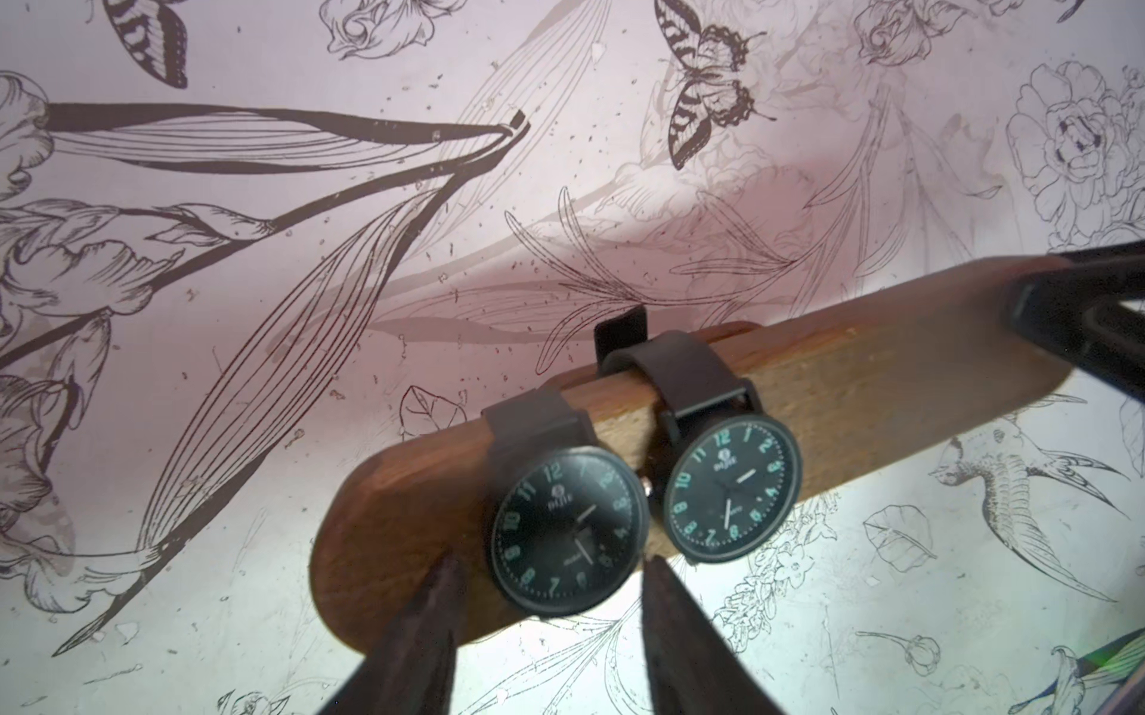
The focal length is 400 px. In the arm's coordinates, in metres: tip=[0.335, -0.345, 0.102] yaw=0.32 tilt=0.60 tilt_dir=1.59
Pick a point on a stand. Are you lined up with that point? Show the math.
Stand: at (866, 371)
Going straight down, the gripper lands at: (554, 577)
Error right in the picture: about 0.094 m
Error up in the picture: about 0.047 m
Picture right, in the arm's axes = (cos(yaw), sin(yaw)) = (cos(0.32), sin(0.32)) = (0.949, 0.315)
Picture up, in the arm's axes = (-sin(yaw), cos(yaw)) = (-0.315, 0.949)
Move = error right * picture right + error up * picture up = 0.094 * (0.949, 0.315) + 0.047 * (-0.315, 0.949) = (0.074, 0.074) m
Goal = tip + move = (0.335, -0.345) + (0.074, 0.074) = (0.409, -0.271) m
Distance to move = sqrt(0.074^2 + 0.074^2) = 0.105 m
Lined up (within 0.02 m)? 0.105 >= 0.02, so no
